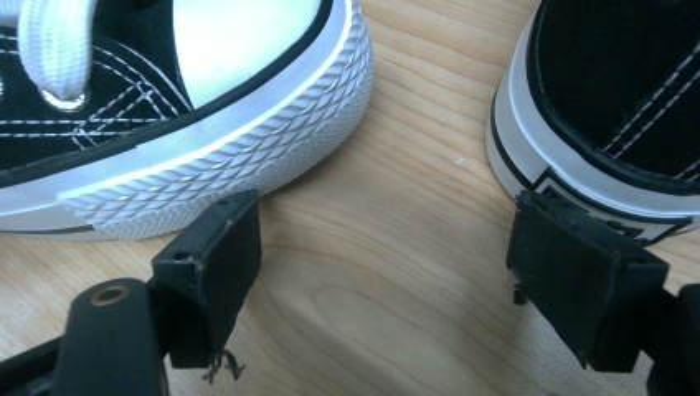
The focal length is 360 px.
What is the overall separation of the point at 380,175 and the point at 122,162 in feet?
0.242

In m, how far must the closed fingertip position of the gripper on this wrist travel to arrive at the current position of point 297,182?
0.029

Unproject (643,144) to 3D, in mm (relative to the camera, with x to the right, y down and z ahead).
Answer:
(64, -12, 77)

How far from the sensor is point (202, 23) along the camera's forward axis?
85 millimetres

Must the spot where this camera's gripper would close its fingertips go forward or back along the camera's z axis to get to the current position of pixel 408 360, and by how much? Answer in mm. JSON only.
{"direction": "back", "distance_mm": 18}

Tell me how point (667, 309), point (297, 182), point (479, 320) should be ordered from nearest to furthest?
point (667, 309) → point (479, 320) → point (297, 182)

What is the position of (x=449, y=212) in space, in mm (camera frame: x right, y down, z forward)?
(32, 5, 115)

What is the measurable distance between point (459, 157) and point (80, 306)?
0.110 m

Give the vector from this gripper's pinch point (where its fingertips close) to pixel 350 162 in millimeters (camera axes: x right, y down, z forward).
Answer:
(-8, -19, 11)

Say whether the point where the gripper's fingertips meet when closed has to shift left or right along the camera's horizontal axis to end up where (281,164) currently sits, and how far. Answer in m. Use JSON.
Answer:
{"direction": "left", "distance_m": 0.027}

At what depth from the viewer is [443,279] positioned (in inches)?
4.11

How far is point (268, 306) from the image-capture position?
101 millimetres

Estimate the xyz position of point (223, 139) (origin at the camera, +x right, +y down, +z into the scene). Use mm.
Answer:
(-30, -14, 85)

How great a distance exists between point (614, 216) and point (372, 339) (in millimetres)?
70

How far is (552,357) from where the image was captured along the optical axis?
94mm

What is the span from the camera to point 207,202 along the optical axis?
94 millimetres

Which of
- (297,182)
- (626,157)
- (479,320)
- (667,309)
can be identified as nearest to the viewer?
(667,309)

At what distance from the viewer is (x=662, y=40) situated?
0.241 ft

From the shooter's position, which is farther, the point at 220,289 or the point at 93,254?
the point at 93,254

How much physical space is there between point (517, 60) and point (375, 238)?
65mm

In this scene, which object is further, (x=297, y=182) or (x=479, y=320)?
(x=297, y=182)

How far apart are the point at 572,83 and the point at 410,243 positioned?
59 millimetres

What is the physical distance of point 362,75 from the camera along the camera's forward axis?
0.101 metres

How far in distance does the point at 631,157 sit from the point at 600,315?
0.039 metres

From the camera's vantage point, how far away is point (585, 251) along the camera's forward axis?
64 mm

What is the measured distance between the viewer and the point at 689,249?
0.108 m

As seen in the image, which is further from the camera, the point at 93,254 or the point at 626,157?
the point at 93,254
